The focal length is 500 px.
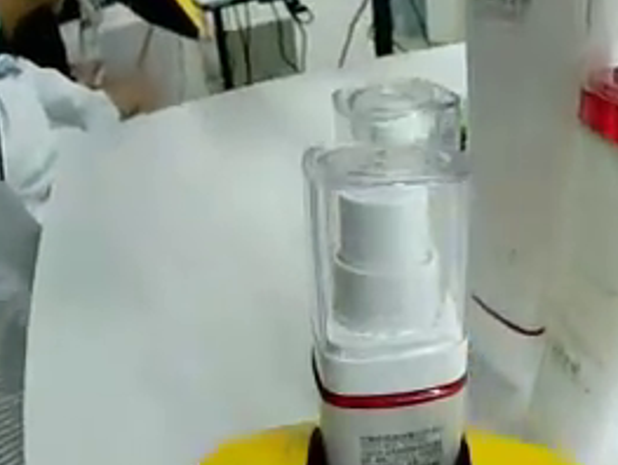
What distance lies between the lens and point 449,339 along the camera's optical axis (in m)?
0.079

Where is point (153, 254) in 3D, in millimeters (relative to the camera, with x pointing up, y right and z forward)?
(-15, -100, 306)

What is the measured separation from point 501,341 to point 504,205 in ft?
0.194

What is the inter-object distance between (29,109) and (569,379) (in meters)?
0.954

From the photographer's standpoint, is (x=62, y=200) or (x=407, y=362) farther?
(x=62, y=200)

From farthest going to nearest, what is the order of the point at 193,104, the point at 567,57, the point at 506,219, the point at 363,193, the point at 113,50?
the point at 113,50, the point at 193,104, the point at 506,219, the point at 567,57, the point at 363,193

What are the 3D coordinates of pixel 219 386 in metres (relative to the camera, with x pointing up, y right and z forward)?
(-0.067, -0.040, 0.207)

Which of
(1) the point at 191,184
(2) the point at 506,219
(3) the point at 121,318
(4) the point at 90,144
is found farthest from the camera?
(4) the point at 90,144

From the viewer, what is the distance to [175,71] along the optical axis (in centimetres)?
182.8

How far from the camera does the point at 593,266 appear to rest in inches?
4.10

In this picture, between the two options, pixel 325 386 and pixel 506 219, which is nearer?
pixel 325 386

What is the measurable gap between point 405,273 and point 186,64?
6.421ft

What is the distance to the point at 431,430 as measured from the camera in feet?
0.279

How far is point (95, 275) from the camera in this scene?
0.294 m

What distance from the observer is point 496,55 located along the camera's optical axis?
0.131 metres

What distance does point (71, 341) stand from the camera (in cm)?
24.4

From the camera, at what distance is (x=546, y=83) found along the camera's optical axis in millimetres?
118

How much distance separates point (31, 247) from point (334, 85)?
38.4 cm

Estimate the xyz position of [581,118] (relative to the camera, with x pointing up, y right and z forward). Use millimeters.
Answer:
(26, 62, 99)

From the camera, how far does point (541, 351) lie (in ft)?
0.476

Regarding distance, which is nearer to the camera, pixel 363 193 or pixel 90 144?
pixel 363 193

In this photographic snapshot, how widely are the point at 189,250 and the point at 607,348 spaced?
0.818 feet

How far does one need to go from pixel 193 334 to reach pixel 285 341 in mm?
48
